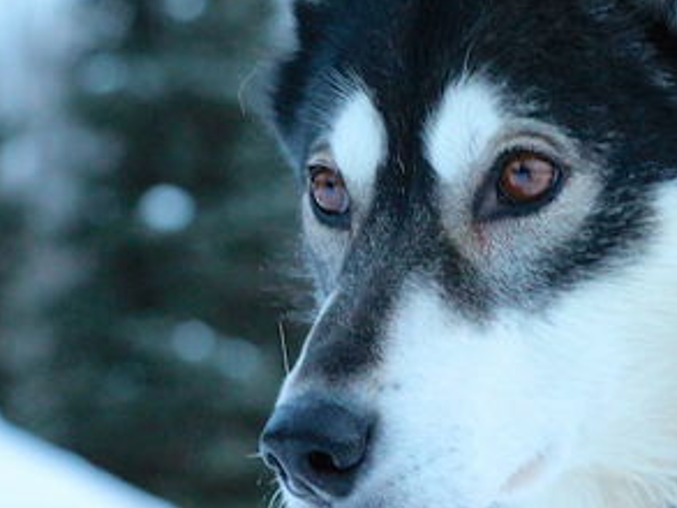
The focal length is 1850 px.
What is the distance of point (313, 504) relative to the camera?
3088 millimetres

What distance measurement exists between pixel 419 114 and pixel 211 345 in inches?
940

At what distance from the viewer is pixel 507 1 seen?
3.43m

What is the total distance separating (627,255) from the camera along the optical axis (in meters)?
3.14

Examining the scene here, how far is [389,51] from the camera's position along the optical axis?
3509 mm

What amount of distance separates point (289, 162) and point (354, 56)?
1.72ft

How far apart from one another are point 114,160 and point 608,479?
24830mm

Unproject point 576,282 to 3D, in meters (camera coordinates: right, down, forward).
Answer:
(0.41, 0.05, 3.16)

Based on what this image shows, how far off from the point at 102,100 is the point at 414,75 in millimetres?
24228

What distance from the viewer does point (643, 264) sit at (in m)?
3.14

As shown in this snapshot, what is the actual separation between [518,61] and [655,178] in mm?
350

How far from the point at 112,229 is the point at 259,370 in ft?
9.88

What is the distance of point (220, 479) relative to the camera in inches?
1065

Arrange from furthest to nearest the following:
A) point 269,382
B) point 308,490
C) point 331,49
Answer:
point 269,382
point 331,49
point 308,490

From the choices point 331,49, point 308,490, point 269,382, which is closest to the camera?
point 308,490

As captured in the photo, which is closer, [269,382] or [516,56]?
[516,56]

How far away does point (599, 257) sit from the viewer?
3.15 meters

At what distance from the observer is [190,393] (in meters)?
26.6

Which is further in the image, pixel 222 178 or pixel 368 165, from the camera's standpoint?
pixel 222 178

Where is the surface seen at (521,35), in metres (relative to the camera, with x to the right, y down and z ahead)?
(0.33, -0.40, 3.36)

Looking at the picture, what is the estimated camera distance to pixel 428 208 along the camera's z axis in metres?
3.28

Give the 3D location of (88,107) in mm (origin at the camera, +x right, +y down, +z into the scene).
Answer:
(-3662, -2161, 27475)
